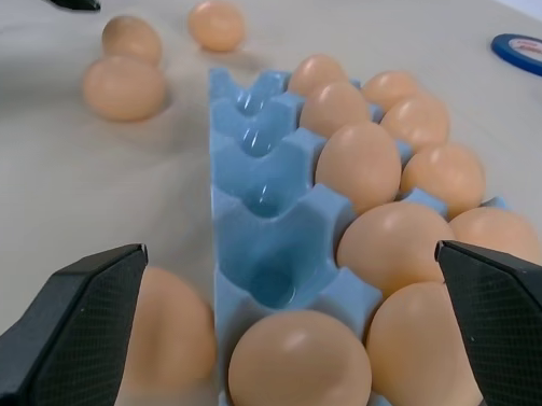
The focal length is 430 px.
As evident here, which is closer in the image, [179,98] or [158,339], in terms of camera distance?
[158,339]

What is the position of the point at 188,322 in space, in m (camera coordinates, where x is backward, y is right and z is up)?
(-0.134, -0.026, -0.038)

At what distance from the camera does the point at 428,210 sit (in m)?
0.18

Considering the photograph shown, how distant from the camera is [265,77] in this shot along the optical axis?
290 mm

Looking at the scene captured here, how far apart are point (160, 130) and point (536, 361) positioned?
0.827 feet

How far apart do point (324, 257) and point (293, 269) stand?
16 millimetres

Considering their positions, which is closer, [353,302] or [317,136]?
[353,302]

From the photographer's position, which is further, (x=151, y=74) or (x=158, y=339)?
(x=151, y=74)

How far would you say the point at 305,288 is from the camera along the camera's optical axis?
0.566 feet

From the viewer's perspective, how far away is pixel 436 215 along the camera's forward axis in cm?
17.4

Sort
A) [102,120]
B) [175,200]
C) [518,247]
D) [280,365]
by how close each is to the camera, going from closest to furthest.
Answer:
[280,365] → [518,247] → [175,200] → [102,120]

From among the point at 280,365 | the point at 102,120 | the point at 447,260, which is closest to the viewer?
the point at 447,260

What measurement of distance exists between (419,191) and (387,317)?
81mm

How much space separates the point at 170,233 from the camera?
0.21 m

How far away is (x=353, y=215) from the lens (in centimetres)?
19.1

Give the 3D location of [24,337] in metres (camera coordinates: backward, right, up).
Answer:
(-0.060, -0.036, -0.020)

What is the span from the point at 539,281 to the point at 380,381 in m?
0.07

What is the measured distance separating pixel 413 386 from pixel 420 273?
0.04 meters

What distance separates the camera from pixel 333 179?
199 mm

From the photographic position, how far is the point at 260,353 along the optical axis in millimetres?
126

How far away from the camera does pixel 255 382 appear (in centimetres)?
12.1

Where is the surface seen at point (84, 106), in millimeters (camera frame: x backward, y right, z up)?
(-289, -126, 66)

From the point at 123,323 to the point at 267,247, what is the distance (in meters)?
0.10
